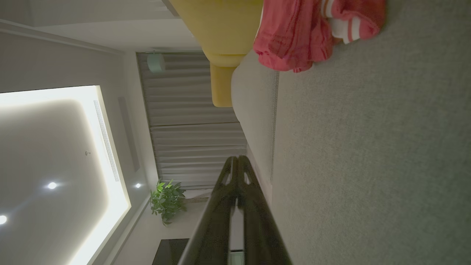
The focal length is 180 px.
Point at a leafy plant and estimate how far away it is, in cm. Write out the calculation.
Position in the image: (167, 196)
Edges: (156, 186), (177, 212)
Span in the image = √((177 − 156)² + (212 − 186)²) = 33 px
Physical span ≈ 61.7 cm
Distance from the camera = focal length × physical span / span in the image = 180 × 61.7 / 33 = 336.5 cm
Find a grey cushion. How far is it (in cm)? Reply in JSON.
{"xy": [257, 101], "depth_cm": 69.4}
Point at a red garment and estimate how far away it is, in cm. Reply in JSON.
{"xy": [293, 43], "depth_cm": 16.2}
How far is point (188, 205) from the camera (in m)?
3.593
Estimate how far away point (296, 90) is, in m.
0.274
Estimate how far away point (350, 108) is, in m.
0.161
